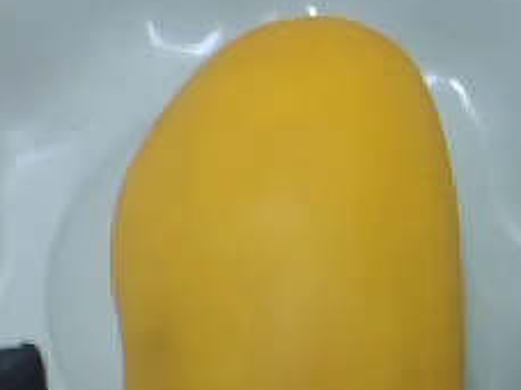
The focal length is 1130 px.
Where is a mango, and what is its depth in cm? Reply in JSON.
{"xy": [288, 253], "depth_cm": 19.0}
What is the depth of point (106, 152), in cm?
25.5
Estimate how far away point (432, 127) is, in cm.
22.1
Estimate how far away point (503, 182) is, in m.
0.252
